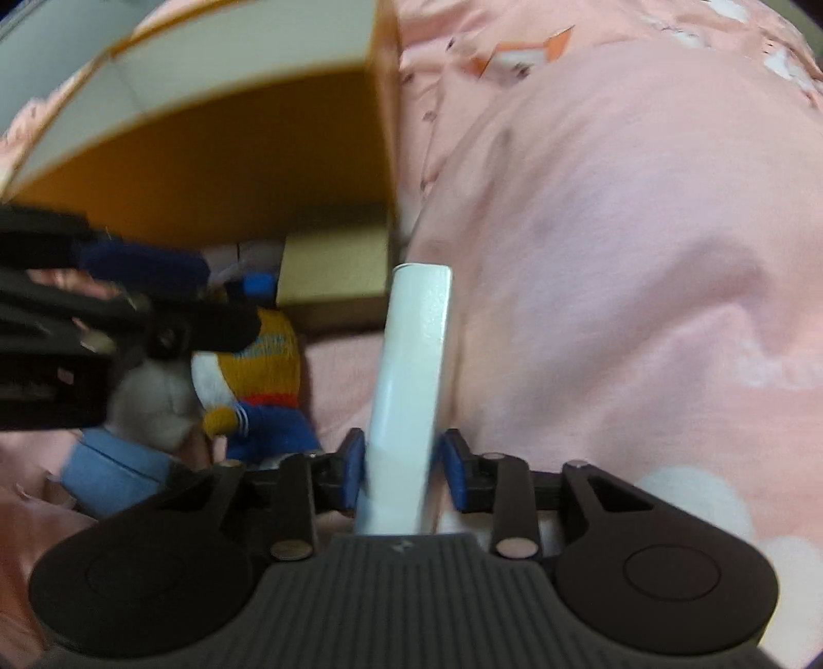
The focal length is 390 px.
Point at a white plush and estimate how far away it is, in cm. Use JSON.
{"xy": [149, 407], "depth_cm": 16.3}
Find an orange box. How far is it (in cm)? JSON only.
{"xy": [232, 165], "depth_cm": 16.3}
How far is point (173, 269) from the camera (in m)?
0.148
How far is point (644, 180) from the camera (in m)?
0.105
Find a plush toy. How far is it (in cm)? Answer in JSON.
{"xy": [263, 361], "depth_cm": 17.3}
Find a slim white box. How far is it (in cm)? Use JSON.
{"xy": [417, 361], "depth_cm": 13.2}
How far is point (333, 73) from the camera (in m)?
0.120
